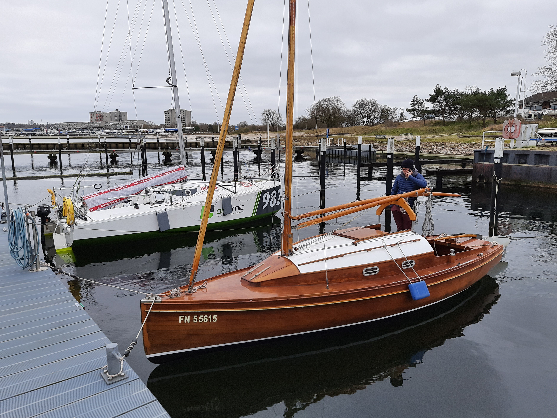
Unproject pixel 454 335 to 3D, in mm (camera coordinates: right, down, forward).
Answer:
(3411, 2452, 7215)

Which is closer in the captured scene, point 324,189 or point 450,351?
point 450,351

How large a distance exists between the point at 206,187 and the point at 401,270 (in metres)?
9.44

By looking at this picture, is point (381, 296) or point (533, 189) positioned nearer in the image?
point (381, 296)

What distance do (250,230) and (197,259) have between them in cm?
973

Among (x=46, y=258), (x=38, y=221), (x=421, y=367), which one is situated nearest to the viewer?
(x=421, y=367)

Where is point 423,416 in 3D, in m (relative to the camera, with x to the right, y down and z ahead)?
(1.95, 2.80, 5.03)

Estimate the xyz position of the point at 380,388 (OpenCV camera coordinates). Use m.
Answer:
(1.56, 2.75, 5.69)

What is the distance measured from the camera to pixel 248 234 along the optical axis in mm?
14933

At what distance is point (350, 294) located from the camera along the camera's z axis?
6369mm

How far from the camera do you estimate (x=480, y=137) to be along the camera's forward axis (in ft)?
131

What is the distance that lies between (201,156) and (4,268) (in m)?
21.2

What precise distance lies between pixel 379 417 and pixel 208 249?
8818mm

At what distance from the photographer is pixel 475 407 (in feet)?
17.1

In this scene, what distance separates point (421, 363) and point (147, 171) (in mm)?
31840

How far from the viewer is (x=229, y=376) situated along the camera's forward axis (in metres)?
5.85

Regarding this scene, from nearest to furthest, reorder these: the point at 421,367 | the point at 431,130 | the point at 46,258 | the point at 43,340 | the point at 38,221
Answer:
the point at 43,340 → the point at 421,367 → the point at 46,258 → the point at 38,221 → the point at 431,130

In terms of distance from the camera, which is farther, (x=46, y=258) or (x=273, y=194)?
(x=273, y=194)

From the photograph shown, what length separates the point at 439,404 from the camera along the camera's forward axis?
5274 mm

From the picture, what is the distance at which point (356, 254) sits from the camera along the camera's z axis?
7011mm

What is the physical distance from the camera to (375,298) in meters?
6.62

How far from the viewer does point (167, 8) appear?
15039 millimetres

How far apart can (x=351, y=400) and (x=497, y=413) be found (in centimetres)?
196
